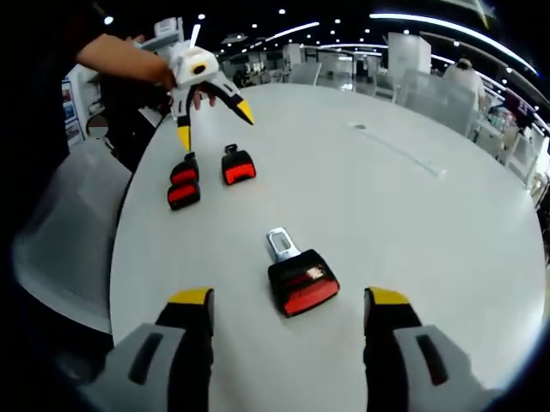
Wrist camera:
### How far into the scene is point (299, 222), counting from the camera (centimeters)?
20.9

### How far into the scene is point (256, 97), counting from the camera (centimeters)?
86.0

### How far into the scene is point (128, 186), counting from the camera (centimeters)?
34.1

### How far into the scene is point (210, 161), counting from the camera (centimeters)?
34.3

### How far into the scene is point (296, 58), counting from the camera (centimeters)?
419.7

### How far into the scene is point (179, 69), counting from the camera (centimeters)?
18.6

